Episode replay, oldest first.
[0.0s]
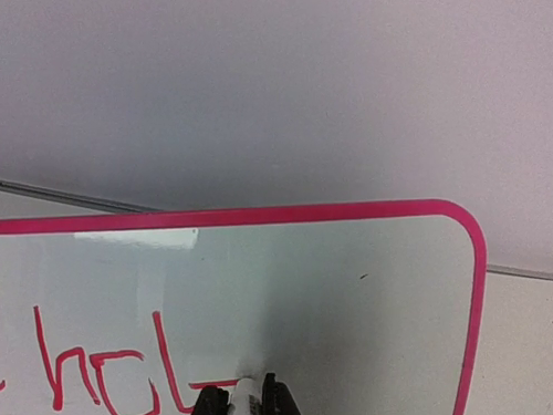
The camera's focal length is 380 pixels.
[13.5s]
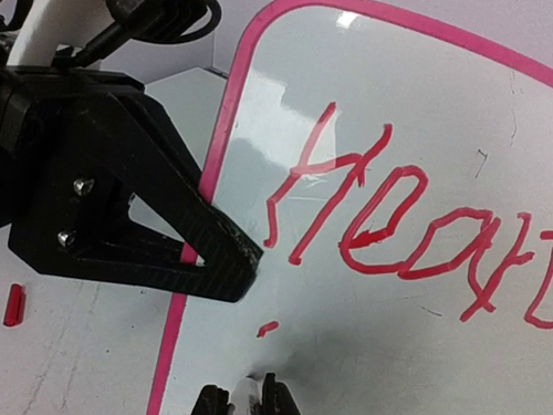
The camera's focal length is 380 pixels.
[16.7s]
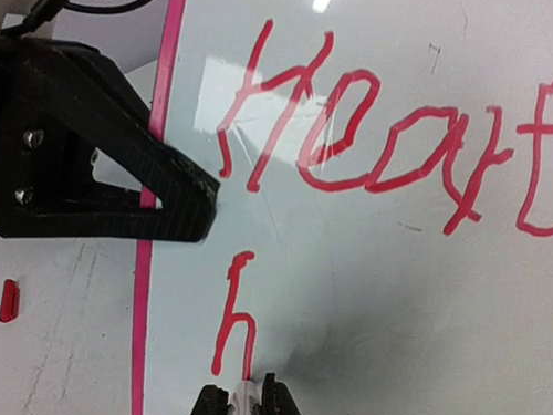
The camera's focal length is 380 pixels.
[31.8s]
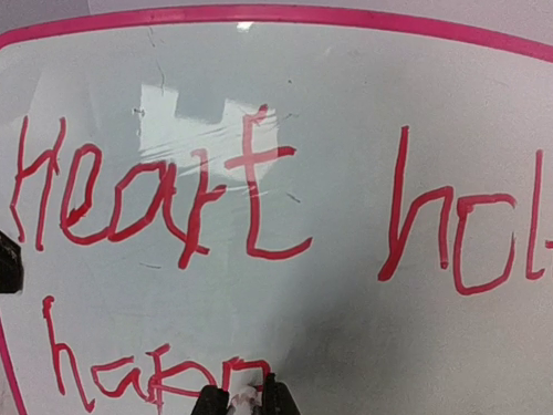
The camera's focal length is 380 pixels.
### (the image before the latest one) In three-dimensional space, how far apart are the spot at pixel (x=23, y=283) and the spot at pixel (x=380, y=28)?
They're about 34.2 cm apart.

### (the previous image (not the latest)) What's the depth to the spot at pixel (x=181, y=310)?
13.2 cm.

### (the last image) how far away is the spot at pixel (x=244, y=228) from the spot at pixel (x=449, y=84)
Somewhere around 8.0 cm.

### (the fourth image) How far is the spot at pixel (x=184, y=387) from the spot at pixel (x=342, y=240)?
I get 8.6 cm.

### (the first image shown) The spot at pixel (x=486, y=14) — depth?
32.8 cm, roughly.

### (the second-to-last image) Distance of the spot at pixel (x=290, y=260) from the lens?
Looks like 11.9 cm.

